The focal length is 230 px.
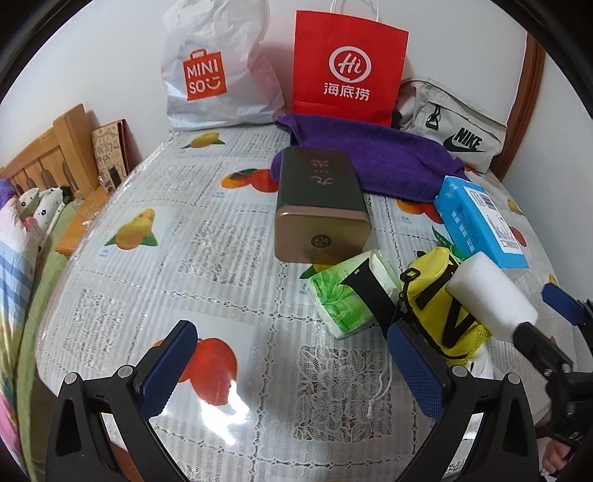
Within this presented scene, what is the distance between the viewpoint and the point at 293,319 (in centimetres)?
18.4

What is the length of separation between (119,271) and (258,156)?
0.262 metres

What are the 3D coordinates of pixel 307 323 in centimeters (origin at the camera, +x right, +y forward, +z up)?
(1.2, 18.3, -5.5)

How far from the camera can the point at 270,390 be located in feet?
0.480

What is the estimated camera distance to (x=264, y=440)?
0.123 metres

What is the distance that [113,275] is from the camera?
192 millimetres

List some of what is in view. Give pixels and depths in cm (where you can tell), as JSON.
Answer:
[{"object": "dark tin box", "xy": [319, 200], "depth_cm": 18.2}, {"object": "Miniso bag", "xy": [215, 67]}, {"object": "purple towel", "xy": [371, 156], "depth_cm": 36.2}, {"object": "sponge", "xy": [489, 297]}, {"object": "bed", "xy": [22, 230]}, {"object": "green tissue pack", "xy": [345, 297], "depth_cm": 17.1}]

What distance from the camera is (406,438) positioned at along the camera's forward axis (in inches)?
4.79

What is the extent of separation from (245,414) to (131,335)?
123 mm

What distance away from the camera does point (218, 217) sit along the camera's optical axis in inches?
9.81

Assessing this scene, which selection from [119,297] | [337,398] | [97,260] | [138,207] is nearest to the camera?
[337,398]

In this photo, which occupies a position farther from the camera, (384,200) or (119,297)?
(384,200)

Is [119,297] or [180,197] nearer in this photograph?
[119,297]

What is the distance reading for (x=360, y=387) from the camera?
152mm

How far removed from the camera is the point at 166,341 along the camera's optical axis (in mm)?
84

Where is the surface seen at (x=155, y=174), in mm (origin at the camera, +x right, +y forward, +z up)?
(-222, 303, 134)

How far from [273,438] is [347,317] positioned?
0.108 metres

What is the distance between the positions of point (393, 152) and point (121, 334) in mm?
507
